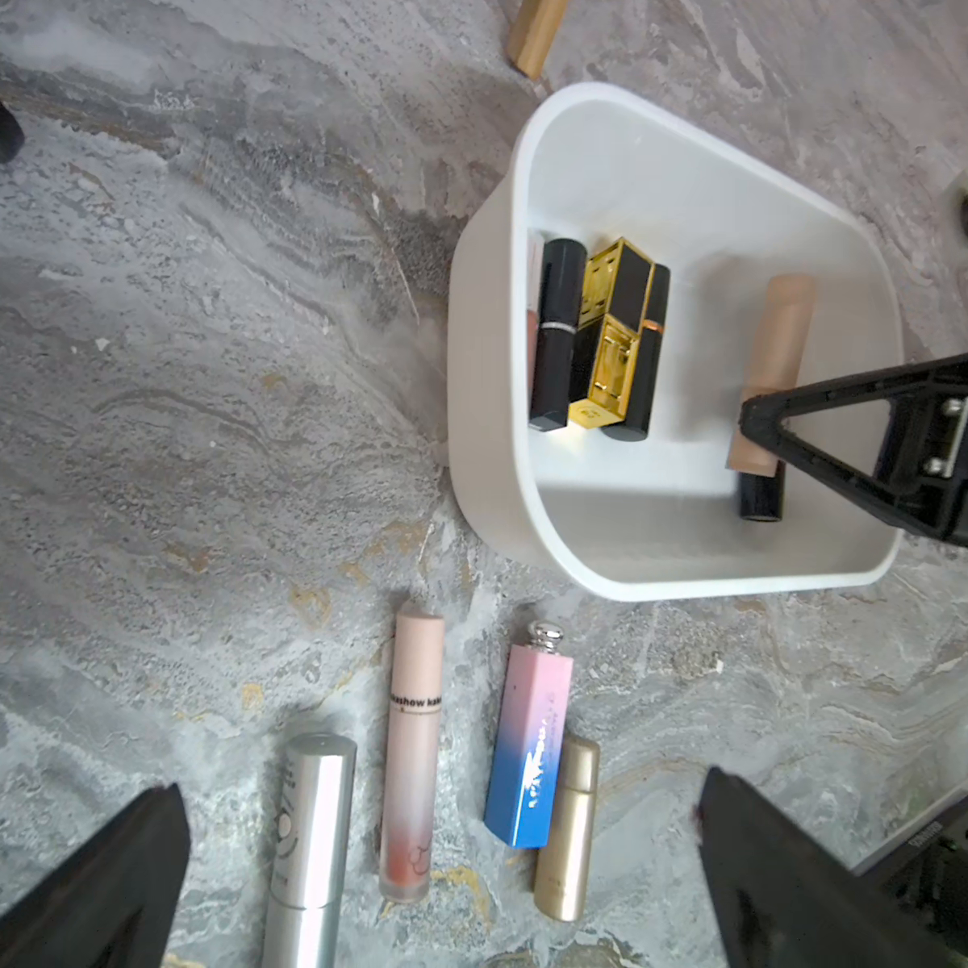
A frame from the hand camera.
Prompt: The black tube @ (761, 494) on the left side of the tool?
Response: no

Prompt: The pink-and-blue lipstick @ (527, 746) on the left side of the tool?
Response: no

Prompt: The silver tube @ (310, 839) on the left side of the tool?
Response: yes

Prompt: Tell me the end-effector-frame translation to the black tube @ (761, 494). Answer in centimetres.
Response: 17.2 centimetres to the right, 4.2 centimetres down, 19.6 centimetres forward

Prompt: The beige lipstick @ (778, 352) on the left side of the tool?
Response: no

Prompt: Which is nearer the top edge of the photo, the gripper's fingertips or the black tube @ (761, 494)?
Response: the black tube @ (761, 494)

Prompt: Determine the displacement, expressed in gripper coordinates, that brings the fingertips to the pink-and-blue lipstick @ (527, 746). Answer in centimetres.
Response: 3.4 centimetres to the right, 8.9 centimetres down, 8.5 centimetres forward

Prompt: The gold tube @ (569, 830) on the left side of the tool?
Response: no

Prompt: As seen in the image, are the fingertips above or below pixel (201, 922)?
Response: above

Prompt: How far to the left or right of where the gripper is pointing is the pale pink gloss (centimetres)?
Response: 0.9 centimetres to the left

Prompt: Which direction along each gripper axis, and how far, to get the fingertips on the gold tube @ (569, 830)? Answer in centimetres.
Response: 5.3 centimetres to the right, 12.6 centimetres down, 7.7 centimetres forward

